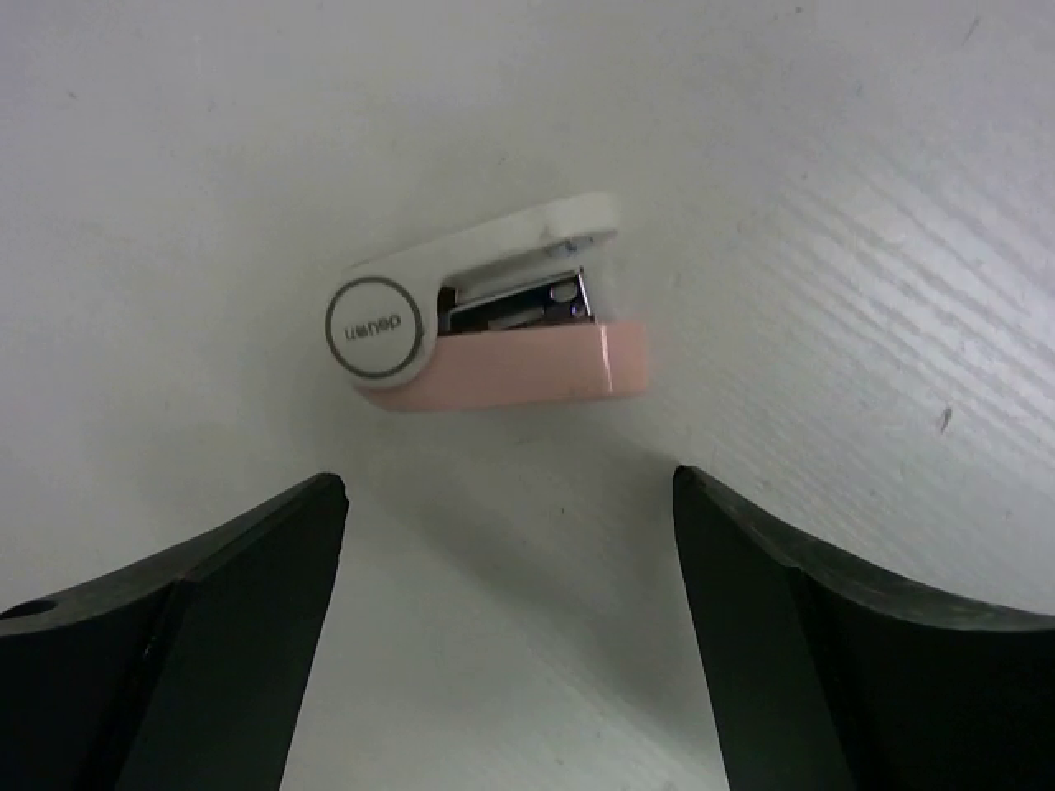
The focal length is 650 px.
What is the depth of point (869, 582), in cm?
8.2
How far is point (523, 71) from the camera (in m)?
0.15
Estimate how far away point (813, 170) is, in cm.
13.9
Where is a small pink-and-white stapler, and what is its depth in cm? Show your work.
Location: (482, 317)
Edges: (335, 356), (602, 295)
Apparent size = √((602 - 335)² + (356 - 295)²) = 274 px
Actual size ≈ 6.1 cm
Depth = focal length × actual size / apparent size = 650 × 6.1 / 274 = 14.5 cm
